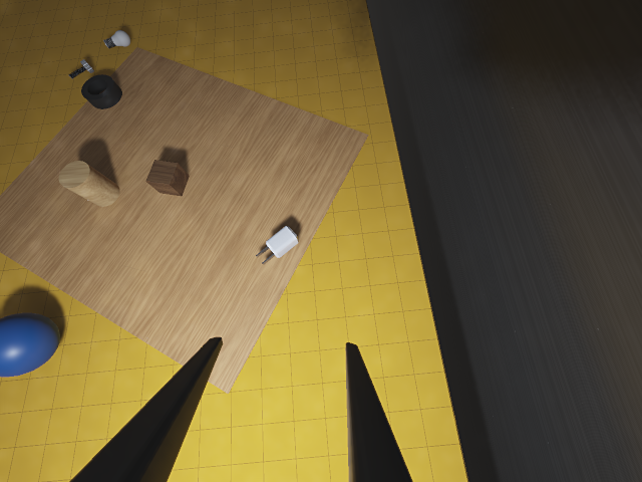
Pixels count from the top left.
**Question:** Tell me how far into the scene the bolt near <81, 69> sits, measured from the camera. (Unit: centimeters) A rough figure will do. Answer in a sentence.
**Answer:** Relative to the camera, the bolt near <81, 69> sits at a depth of 48 centimeters.

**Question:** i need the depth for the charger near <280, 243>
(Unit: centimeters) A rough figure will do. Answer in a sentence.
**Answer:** In this image, the depth of the charger near <280, 243> is roughly 35 centimeters.

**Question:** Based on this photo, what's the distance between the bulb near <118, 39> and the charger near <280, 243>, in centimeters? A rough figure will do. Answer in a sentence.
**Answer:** As the crow flies, the bulb near <118, 39> to the charger near <280, 243> is 48 centimeters.

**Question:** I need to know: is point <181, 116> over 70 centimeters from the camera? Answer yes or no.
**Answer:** No

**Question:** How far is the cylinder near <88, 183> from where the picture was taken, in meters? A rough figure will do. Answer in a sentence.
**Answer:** Seen from the camera, the cylinder near <88, 183> lies at a depth of 0.36 meters.

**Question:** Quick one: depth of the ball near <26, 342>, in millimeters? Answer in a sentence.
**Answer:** From the lens, the ball near <26, 342> is about 298 millimeters away.

